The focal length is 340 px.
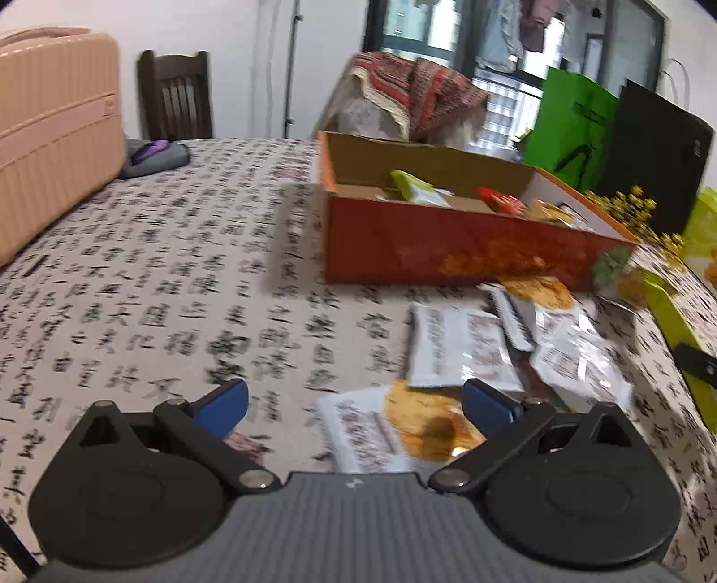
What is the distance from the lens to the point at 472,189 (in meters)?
0.441

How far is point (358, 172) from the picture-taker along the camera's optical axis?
41.2 cm

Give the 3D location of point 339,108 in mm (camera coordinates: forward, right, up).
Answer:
(1050, -56, 673)

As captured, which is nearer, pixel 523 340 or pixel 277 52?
pixel 523 340

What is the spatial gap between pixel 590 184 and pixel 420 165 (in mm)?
473

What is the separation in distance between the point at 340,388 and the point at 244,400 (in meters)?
0.064

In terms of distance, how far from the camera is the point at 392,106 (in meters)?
0.979

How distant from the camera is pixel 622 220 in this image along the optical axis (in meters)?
0.471

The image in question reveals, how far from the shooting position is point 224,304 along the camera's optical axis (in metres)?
0.216

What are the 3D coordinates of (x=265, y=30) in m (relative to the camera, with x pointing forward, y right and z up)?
(1.289, -0.472, 1.401)

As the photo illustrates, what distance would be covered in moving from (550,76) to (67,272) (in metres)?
0.812

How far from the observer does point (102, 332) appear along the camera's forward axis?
0.582 feet

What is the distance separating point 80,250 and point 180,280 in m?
0.143

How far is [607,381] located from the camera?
6.37 inches

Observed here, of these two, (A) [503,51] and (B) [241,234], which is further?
(A) [503,51]

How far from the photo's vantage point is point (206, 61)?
0.821 metres

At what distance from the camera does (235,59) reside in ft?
3.903

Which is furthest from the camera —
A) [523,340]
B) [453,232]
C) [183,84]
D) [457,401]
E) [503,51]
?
[503,51]

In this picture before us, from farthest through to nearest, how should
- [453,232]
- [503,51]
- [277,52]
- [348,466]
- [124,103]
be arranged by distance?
[503,51] → [277,52] → [124,103] → [453,232] → [348,466]

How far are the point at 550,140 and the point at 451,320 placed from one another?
0.555 m

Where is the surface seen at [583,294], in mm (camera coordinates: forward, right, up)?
(287, 234, 4)

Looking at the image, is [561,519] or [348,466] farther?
[348,466]

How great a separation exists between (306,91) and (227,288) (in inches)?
64.61
